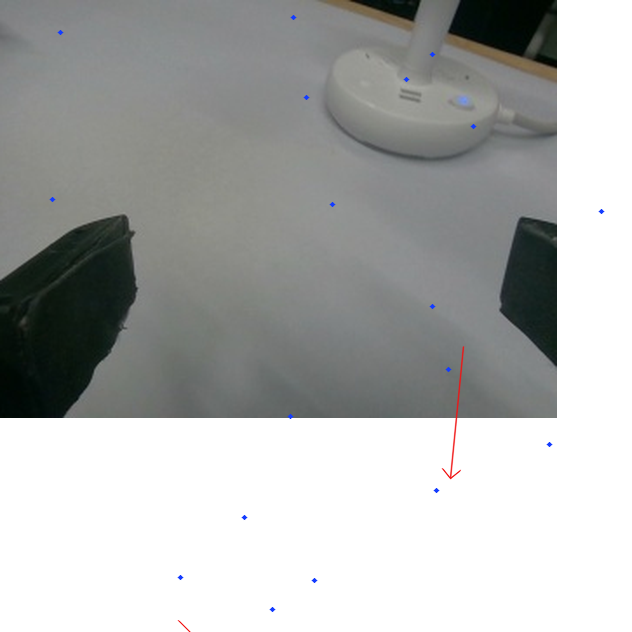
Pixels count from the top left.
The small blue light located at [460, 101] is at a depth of 23.8 centimeters.
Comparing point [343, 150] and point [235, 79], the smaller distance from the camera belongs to point [343, 150].
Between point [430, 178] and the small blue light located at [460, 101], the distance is 5.3 centimeters.
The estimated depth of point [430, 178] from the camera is 23.3 centimeters.
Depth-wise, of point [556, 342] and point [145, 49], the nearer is point [556, 342].
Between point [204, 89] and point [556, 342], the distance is 26.7 centimeters.
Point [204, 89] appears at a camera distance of 28.7 centimeters.
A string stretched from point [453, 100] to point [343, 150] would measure 7.7 centimeters.
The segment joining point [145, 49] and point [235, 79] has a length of 9.2 centimeters.
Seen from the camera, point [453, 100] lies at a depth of 24.1 centimeters.
